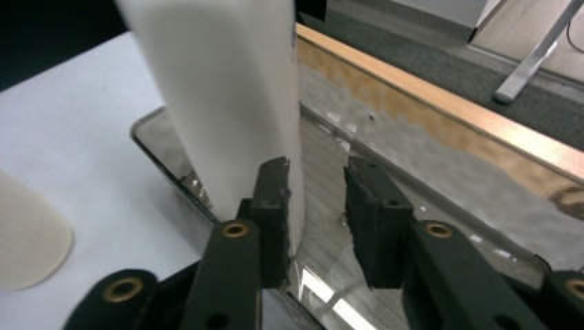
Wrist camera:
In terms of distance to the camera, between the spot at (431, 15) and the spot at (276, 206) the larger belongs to the spot at (431, 15).
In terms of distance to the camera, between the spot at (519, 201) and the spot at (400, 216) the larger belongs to the spot at (519, 201).
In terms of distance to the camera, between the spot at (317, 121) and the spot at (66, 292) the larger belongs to the spot at (317, 121).
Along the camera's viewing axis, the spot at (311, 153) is 272 millimeters out.
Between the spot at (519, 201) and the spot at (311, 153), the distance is 156 millimeters.
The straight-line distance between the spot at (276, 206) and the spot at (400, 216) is 31 millimeters.
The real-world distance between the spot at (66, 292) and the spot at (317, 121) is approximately 243 millimeters.
